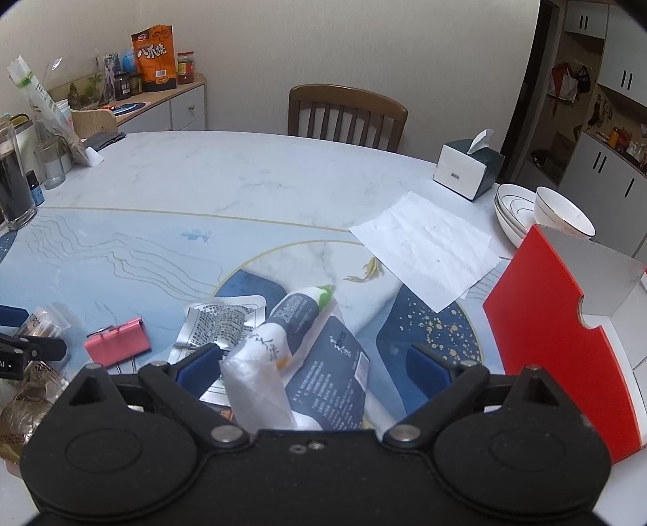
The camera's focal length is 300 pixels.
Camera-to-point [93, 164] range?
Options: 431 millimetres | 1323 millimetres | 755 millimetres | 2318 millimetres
431 millimetres
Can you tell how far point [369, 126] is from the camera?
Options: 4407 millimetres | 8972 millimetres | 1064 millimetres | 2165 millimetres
1064 millimetres
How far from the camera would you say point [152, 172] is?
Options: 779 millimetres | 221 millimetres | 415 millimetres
415 millimetres
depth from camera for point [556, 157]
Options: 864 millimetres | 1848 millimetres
1848 millimetres
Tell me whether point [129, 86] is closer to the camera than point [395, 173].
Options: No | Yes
No
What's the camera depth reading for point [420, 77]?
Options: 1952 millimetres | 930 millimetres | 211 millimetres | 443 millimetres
930 millimetres
